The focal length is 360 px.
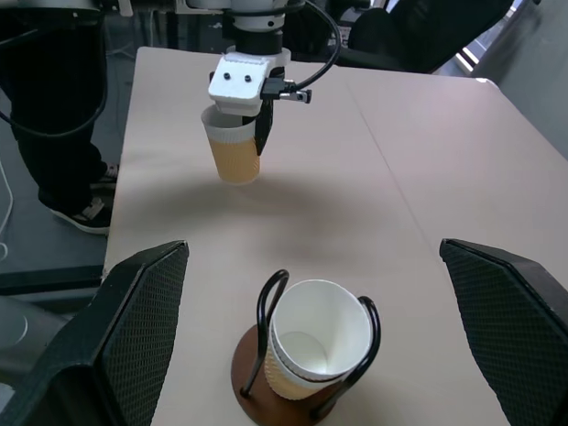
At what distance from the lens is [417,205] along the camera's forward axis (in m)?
0.513

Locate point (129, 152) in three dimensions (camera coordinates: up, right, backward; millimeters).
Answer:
(81, -206, -476)

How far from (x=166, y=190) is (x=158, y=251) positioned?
37.8 cm

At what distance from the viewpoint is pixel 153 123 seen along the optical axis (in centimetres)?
52.0

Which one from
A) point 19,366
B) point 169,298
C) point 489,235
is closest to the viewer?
point 169,298

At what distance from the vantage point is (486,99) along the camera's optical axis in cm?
77.1

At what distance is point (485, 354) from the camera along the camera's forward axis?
0.271ft

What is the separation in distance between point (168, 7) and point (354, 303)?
30.1cm

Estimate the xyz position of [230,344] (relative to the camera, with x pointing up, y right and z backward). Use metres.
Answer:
(-0.125, -0.051, -0.342)

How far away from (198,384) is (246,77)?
0.275 metres

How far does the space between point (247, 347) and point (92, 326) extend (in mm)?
297

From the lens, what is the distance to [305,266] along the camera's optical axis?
41.3 cm

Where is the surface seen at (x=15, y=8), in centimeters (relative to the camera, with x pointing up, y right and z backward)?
(16.8, -22.1, -29.0)

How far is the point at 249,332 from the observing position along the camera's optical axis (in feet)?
1.147

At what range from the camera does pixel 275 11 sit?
310 millimetres

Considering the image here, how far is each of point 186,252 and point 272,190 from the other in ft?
1.239

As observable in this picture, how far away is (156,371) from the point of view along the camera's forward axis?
0.075 m

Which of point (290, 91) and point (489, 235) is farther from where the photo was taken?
point (489, 235)

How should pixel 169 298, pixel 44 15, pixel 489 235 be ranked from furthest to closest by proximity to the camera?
pixel 489 235
pixel 44 15
pixel 169 298

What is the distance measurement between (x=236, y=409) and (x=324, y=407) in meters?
0.080

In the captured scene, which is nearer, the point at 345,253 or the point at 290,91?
the point at 290,91

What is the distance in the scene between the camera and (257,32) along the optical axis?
32.1 centimetres

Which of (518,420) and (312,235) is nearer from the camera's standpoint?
(518,420)
